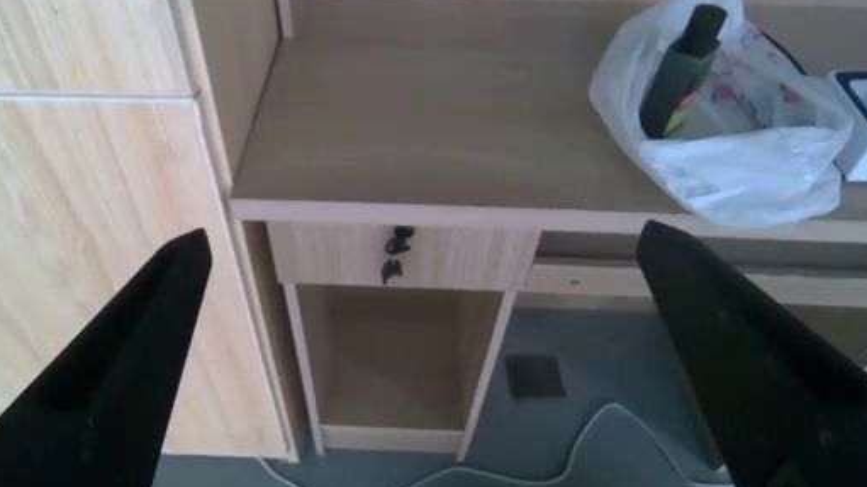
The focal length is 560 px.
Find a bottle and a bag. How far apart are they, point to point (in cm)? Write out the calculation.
Bottle: pixel (693, 51), depth ≈ 54.4 cm
Bag: pixel (749, 173), depth ≈ 47.4 cm
Gap across the image ≈ 13.2 cm
Depth gap = 54.4 − 47.4 = 7.0 cm
Distance = √(gap across the image² + depth gap²) = √(13.2² + 7.0²) = 14.9 cm
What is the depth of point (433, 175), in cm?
56.8
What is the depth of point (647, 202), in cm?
54.3
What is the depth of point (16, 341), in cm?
73.8
